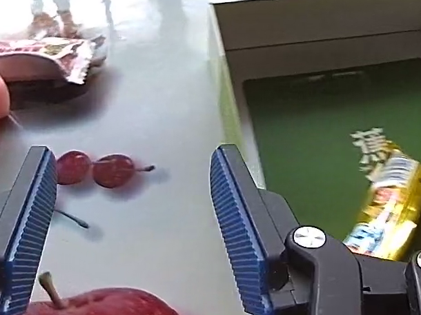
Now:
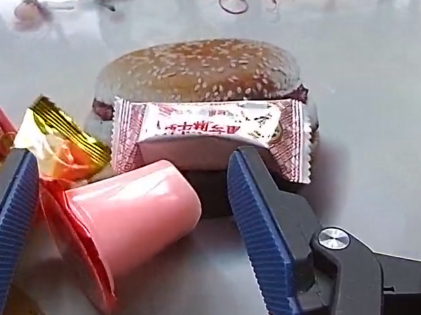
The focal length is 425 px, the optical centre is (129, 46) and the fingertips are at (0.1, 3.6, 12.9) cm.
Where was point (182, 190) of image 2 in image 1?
out of view
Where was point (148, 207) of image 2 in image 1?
out of view
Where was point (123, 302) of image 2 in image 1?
out of view
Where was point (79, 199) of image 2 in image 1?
out of view
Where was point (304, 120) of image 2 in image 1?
[87, 50]
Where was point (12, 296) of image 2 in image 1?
out of view
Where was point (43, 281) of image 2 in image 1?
out of view
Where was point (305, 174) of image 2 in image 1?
[79, 78]
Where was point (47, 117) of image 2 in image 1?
out of view
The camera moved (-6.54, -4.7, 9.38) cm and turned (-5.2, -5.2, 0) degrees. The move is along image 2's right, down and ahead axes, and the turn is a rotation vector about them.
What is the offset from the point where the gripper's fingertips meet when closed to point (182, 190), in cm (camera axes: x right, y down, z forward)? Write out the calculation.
Match in image 1: out of view, so can't triangulate
Depth by eye ≈ 12.5 cm
Right of the camera ≈ 1.6 cm
Down from the camera ≈ 4.5 cm
Offset = (right, down, depth) − fingertips = (1.6, 4.5, 12.5) − (0.1, 3.6, 12.9) = (1.5, 0.9, -0.4) cm
Between the fingers? yes
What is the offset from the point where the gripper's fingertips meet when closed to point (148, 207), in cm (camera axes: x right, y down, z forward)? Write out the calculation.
Match in image 1: out of view, so can't triangulate
Depth by eye ≈ 11.7 cm
Right of the camera ≈ 0.6 cm
Down from the camera ≈ 4.7 cm
Offset = (right, down, depth) − fingertips = (0.6, 4.7, 11.7) − (0.1, 3.6, 12.9) = (0.5, 1.1, -1.2) cm
Between the fingers? yes
